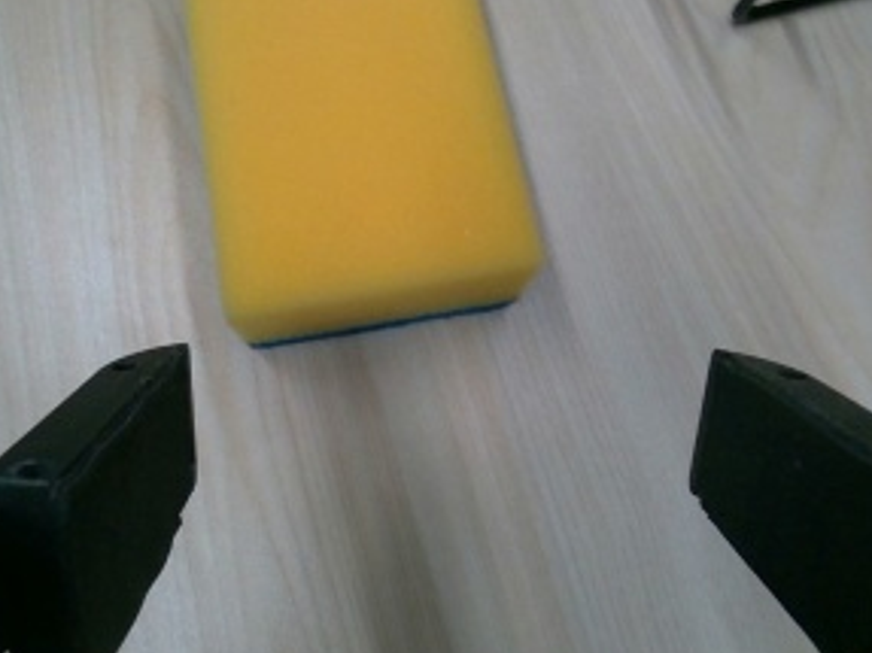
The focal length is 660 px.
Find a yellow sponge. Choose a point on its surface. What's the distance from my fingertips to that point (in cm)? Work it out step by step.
Where the fingertips would meet: at (430, 369), depth ≈ 11.2 cm
Yellow sponge: at (372, 201), depth ≈ 14.5 cm
Forward = object depth − fingertip depth = 14.5 − 11.2 = 3.3 cm
Right of the fingertips ≈ -1.0 cm
Down from the fingertips ≈ -3.5 cm
Straight-line distance = √(forward² + right² + down²) = √(3.3² + (-1.0)² + (-3.5)²) = 4.9 cm
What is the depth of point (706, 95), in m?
0.189
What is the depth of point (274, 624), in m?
0.157
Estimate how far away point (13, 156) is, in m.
0.181
